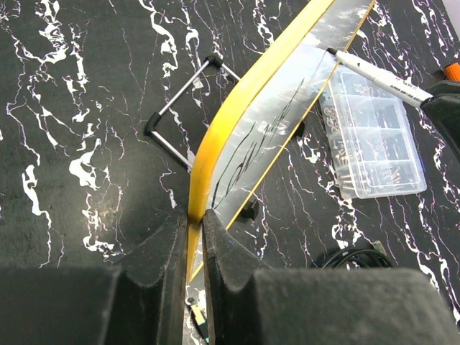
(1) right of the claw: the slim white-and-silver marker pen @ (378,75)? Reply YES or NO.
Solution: YES.
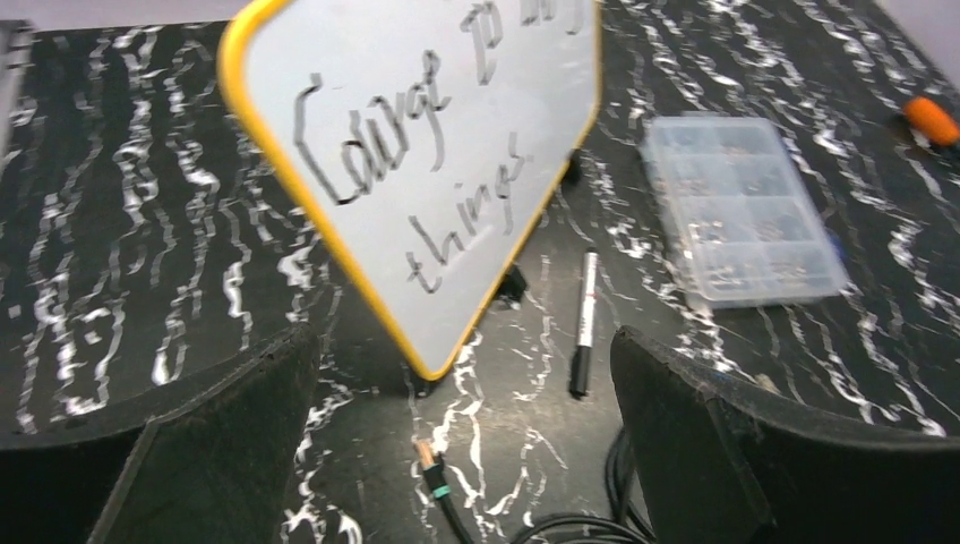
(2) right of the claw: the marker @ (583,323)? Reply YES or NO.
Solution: YES.
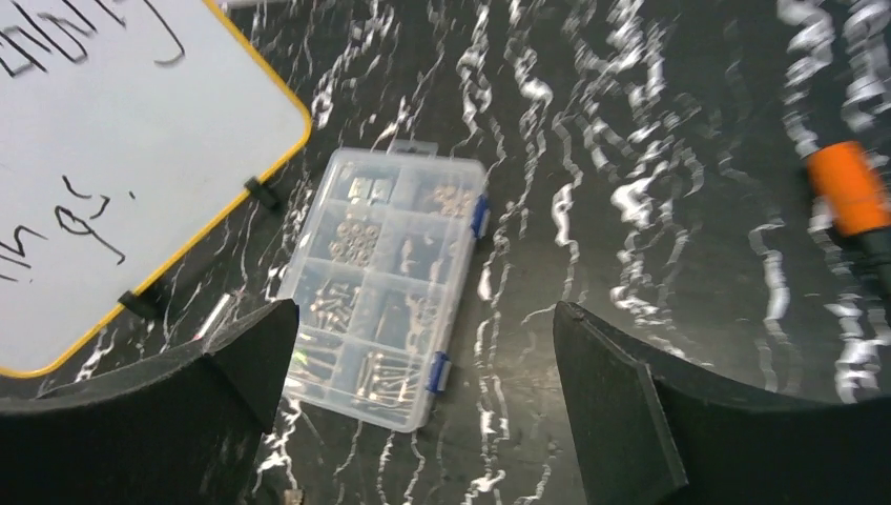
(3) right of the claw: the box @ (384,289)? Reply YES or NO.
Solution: NO.
